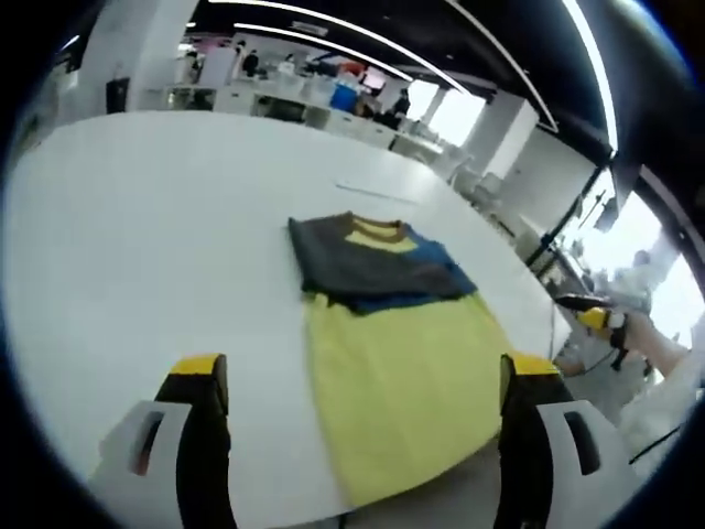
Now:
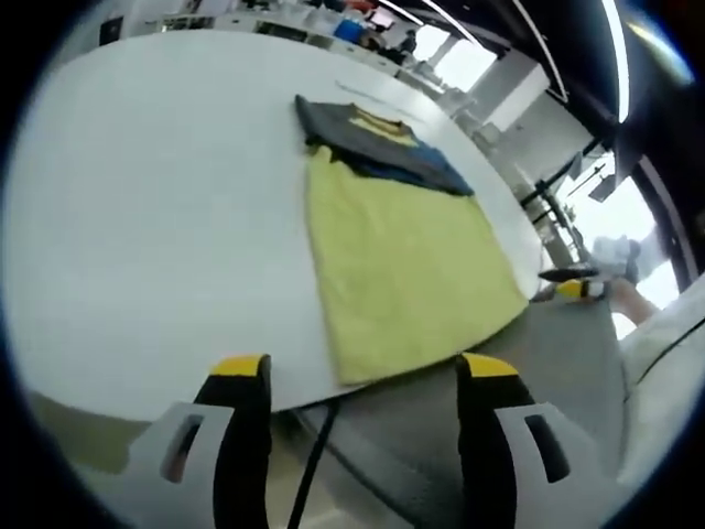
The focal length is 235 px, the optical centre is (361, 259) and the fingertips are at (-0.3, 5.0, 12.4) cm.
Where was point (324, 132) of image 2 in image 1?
[320, 274]
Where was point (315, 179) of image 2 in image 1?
[314, 332]
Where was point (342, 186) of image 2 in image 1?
[340, 334]
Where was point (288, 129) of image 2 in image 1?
[283, 262]
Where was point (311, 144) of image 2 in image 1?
[307, 291]
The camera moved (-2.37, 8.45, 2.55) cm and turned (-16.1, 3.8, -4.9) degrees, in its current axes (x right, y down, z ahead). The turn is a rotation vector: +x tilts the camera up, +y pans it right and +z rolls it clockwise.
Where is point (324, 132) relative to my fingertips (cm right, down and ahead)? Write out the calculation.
Same point in image 1: (320, 274)
Lens distortion: too large to triangulate
Depth by eye ≈ 24.8 cm
Right of the camera ≈ -4.5 cm
Down from the camera ≈ -15.1 cm
From the fingertips = (right, down, depth) - fingertips = (-4.5, -15.1, 24.8) - (-0.3, 5.0, 12.4) = (-4.2, -20.1, 12.4) cm
If I closed now, would that point be between the fingertips? no
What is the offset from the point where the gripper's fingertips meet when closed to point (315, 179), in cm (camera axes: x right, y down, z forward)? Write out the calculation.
Same point in image 1: (314, 332)
Lens distortion: too large to triangulate
Depth by eye ≈ 21.7 cm
Right of the camera ≈ -4.5 cm
Down from the camera ≈ -7.9 cm
From the fingertips = (right, down, depth) - fingertips = (-4.5, -7.9, 21.7) - (-0.3, 5.0, 12.4) = (-4.2, -12.9, 9.3) cm
If I closed now, would that point be between the fingertips? no
